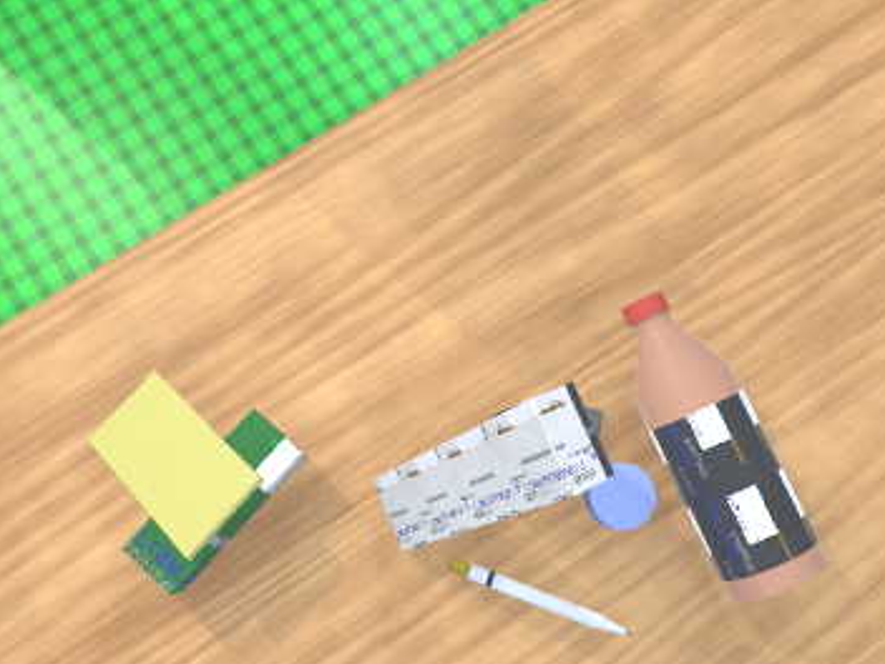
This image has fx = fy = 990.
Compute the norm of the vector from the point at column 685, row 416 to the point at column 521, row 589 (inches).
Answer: 6
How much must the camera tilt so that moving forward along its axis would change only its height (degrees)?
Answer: 10
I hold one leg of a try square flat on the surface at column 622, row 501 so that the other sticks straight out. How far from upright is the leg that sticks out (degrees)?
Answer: 0
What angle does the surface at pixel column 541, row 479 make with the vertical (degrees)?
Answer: 24
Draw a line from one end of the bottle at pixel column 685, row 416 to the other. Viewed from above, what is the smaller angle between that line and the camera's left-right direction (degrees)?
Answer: 66
